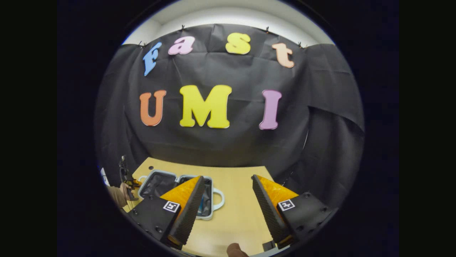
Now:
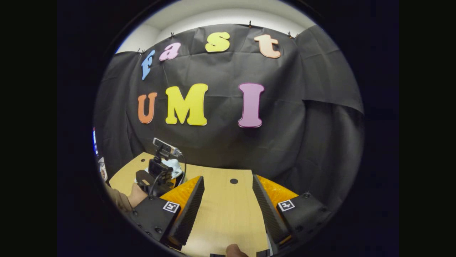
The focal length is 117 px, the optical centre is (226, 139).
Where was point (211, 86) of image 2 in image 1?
[234, 89]
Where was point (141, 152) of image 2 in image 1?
[145, 158]
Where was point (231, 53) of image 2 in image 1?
[251, 57]
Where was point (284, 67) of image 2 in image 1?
[296, 77]
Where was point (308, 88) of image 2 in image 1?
[314, 95]
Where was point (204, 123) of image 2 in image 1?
[227, 126]
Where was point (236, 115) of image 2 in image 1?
[258, 119]
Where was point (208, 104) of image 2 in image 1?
[231, 106]
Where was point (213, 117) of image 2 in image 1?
[235, 120]
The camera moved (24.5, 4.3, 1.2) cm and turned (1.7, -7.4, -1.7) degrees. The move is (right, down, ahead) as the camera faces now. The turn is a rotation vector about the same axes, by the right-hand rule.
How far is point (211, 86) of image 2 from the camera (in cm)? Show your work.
Match in image 1: (234, 89)
Lens distortion: too large to triangulate
Depth: about 69.1 cm
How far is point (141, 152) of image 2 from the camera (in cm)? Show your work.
Match in image 1: (145, 158)
Lens distortion: too large to triangulate
Depth: about 96.1 cm
